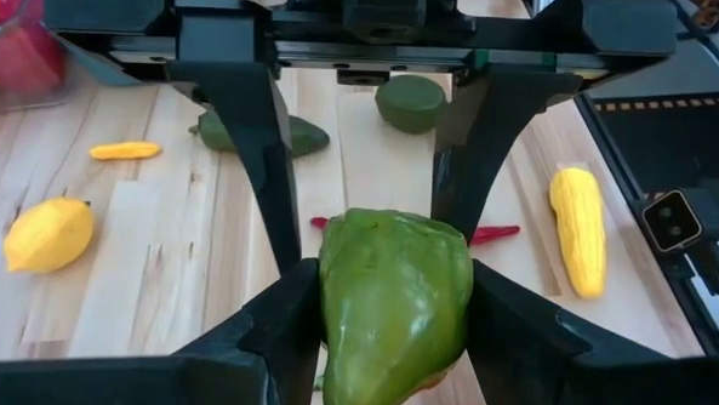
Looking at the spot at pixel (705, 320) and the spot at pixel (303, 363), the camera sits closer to the spot at pixel (303, 363).
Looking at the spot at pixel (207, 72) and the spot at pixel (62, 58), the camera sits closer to the spot at pixel (207, 72).
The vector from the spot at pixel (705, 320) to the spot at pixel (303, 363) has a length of 388 mm.
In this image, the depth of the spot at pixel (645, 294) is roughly 334 mm.
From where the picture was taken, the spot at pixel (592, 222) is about 332 mm away.
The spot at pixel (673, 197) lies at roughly 332 mm from the camera.
